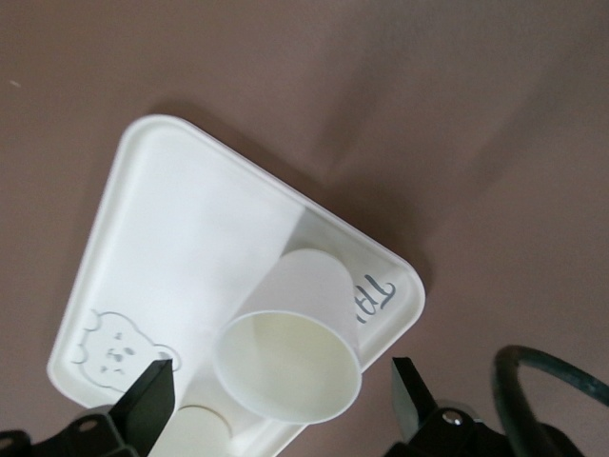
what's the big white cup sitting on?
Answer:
a white tray
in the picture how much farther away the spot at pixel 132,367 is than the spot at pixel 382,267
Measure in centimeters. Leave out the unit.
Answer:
9.6
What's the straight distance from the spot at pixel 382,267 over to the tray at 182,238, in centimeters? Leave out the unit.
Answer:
14.1
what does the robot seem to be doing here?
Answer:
handling white cups
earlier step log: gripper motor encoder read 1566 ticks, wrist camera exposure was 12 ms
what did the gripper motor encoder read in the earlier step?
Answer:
1566 ticks
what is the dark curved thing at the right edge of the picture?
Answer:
it's a dark cable.
